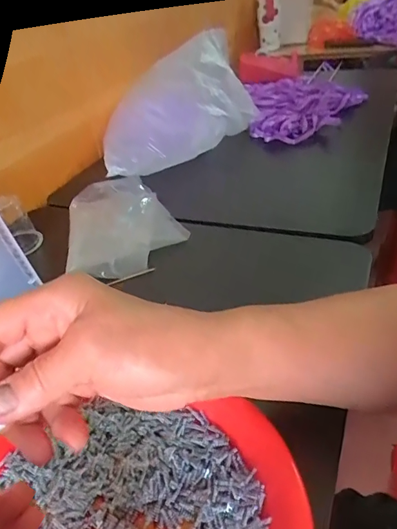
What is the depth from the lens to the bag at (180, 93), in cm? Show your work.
Edges: (105, 167), (248, 92)
True span across the view ≈ 27.1 cm
Span in the image = √((248 − 105)² + (167 − 92)²) = 161 px
Focal length ≈ 420 px
Distance = focal length × true span / span in the image = 420 × 27.1 / 161 = 70.7 cm
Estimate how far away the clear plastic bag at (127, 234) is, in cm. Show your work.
Edges: (68, 232), (190, 233)
True span across the view ≈ 16.2 cm
Span in the image = √((190 − 68)² + (233 − 232)²) = 122 px
Distance = focal length × true span / span in the image = 420 × 16.2 / 122 = 55.8 cm
